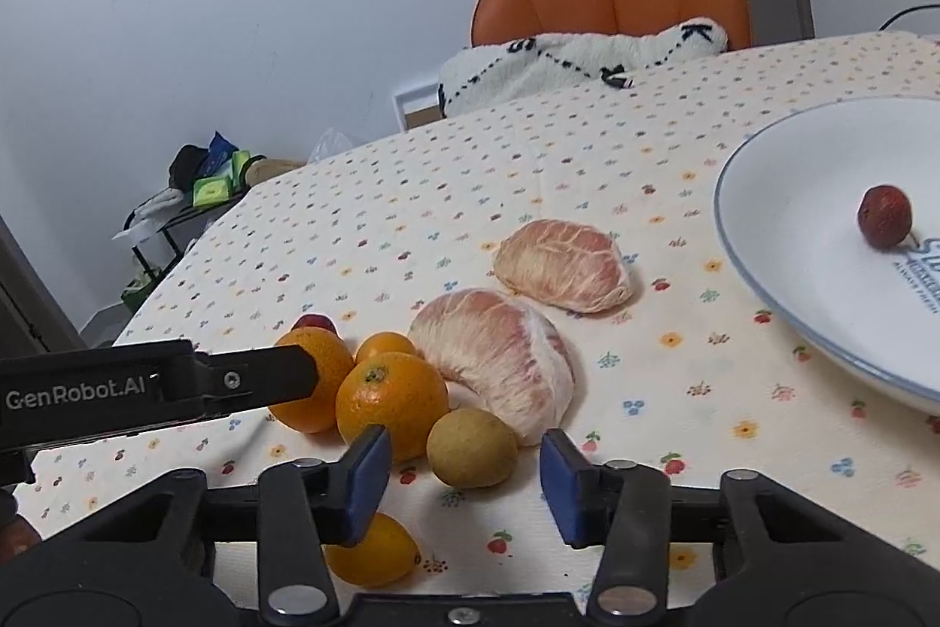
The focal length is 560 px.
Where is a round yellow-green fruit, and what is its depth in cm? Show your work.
Position in the image: (470, 443)
Endpoints: (427, 448), (517, 448)
Size in pixels = 517 - 427 = 90 px
Physical size: about 2.8 cm
Depth = focal length * physical size / size in pixels = 560 * 2.8 / 90 = 17.4 cm
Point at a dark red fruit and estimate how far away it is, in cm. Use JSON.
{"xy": [884, 215], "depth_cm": 17.2}
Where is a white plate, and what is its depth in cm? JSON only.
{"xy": [909, 318], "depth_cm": 15.3}
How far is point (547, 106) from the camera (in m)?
0.462
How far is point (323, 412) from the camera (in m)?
0.205
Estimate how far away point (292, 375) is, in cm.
15.0
